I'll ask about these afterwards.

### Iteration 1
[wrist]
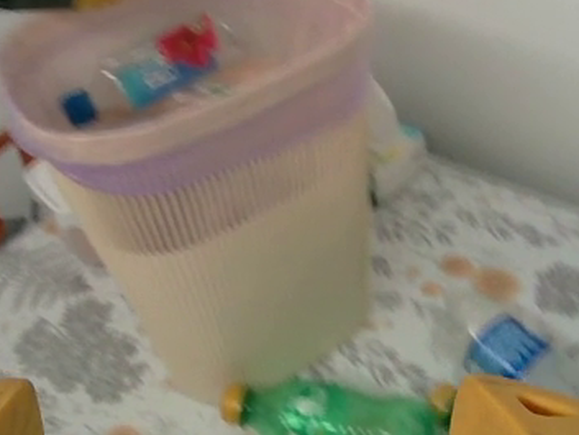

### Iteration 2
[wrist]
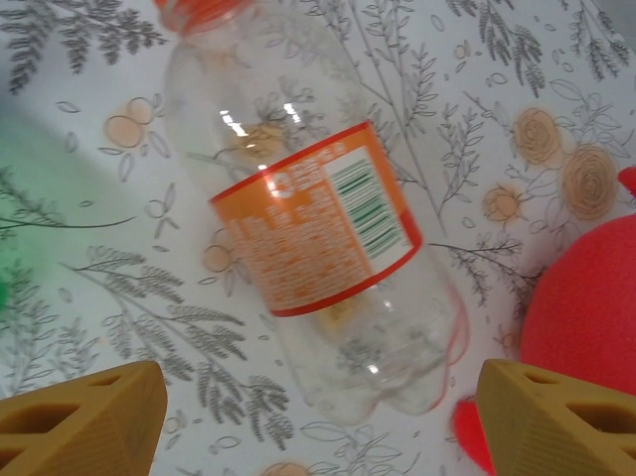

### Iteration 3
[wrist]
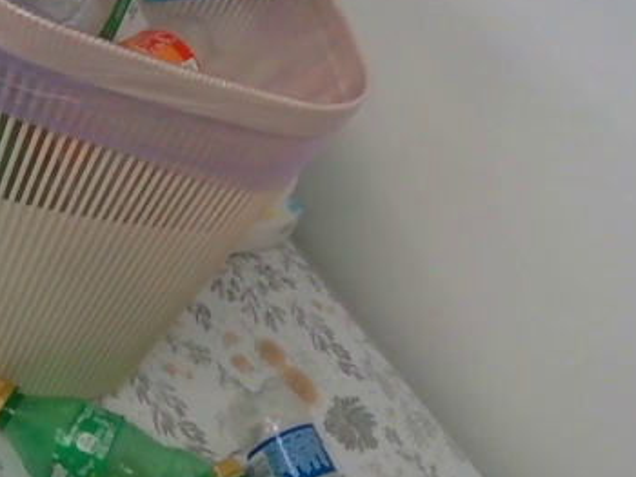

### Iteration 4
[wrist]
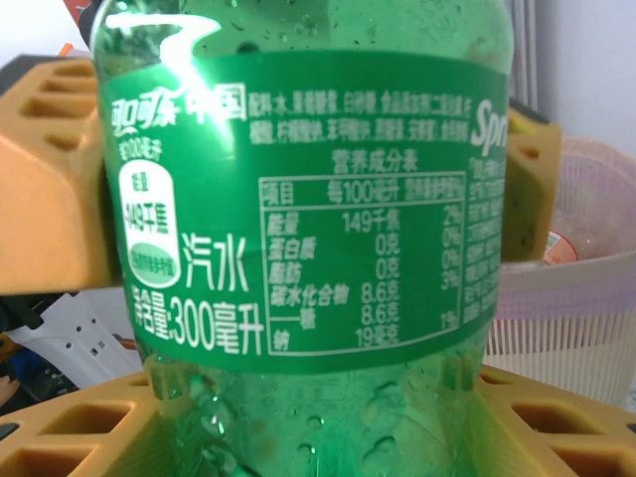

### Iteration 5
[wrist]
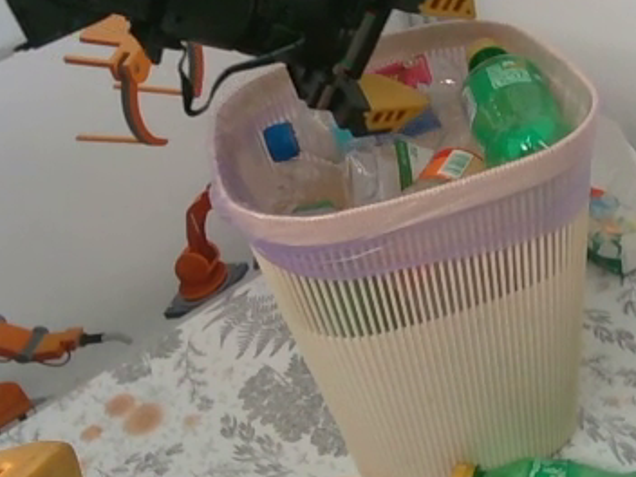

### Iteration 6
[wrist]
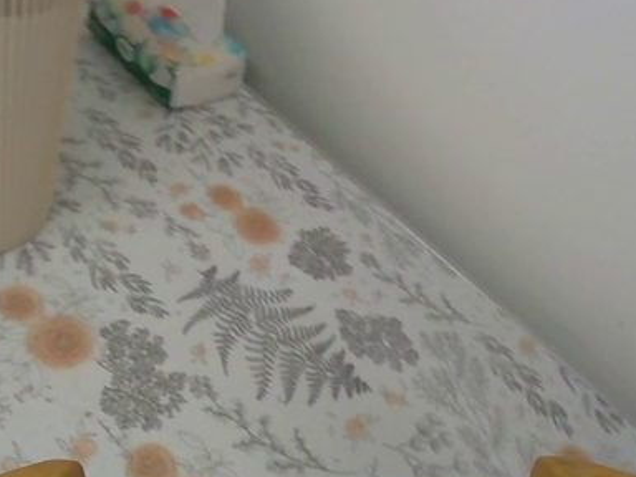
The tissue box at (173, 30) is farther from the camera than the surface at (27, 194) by 19.8cm.
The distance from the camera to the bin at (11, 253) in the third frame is 36.7cm.
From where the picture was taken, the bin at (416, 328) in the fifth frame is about 45.7cm away.
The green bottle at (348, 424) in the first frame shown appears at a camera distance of 47.6cm.
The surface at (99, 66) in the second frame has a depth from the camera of 13.9cm.
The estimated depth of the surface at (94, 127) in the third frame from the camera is 31.4cm.
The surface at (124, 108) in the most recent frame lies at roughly 61.1cm from the camera.
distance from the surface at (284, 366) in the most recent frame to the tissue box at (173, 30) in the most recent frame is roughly 34.9cm
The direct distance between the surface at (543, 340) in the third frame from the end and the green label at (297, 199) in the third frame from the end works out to 37.4cm.
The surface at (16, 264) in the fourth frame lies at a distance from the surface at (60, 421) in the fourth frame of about 2.8cm.
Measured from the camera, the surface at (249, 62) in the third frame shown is 49.6cm away.
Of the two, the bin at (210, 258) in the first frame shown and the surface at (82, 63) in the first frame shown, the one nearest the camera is the bin at (210, 258) in the first frame shown.
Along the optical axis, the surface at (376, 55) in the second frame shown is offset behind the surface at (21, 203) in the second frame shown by 3.3cm.
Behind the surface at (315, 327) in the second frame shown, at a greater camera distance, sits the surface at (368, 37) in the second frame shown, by 5.1cm.
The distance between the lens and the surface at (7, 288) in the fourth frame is 6.5cm.
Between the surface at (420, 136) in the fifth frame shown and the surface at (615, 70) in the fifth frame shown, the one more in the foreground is the surface at (420, 136) in the fifth frame shown.
